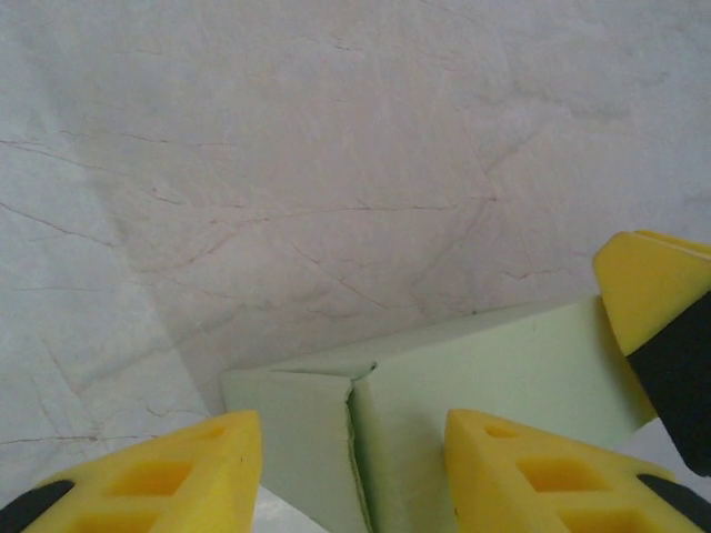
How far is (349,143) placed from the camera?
0.214 metres

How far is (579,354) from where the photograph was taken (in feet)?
0.421

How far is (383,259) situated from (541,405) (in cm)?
11.8

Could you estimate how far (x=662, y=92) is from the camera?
15.90 inches

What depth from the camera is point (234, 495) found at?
0.074 meters

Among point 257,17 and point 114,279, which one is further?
point 257,17

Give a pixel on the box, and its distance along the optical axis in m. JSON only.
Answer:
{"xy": [489, 372], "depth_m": 0.109}

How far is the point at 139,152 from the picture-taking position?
0.163 metres

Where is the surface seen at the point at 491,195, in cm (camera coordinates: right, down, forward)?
(8.7, -4.4, 26.7)

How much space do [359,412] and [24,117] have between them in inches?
5.80

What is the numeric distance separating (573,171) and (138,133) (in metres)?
0.289

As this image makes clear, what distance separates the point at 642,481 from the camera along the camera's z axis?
0.201 feet

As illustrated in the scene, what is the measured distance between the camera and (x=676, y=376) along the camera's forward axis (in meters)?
0.117

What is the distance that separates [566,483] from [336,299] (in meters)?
0.141

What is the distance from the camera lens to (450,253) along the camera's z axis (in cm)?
24.6

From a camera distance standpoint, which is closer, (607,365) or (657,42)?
(607,365)

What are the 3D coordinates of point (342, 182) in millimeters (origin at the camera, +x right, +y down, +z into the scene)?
(-3, -41, 211)

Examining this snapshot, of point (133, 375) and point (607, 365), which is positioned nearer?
point (607, 365)
